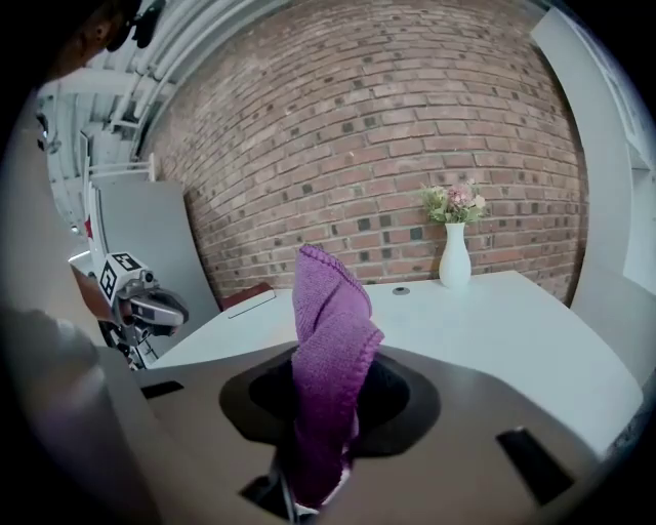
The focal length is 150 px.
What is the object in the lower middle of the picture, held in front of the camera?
It is a purple cloth with a stitched edge.

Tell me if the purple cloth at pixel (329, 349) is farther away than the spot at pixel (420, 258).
no

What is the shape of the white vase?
Tall and rounded, narrowing at the neck

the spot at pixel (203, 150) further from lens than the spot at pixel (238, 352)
yes

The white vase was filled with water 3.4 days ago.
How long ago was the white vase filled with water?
3.4 days ago

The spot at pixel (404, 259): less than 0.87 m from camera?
yes

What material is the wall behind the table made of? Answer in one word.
Brick

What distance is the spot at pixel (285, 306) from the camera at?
0.586 m

